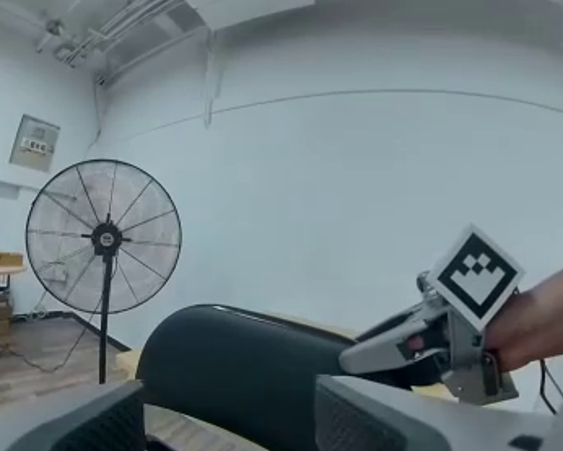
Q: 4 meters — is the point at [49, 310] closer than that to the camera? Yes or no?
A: Yes
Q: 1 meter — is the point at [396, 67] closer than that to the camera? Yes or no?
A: No
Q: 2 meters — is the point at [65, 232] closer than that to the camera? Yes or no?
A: Yes
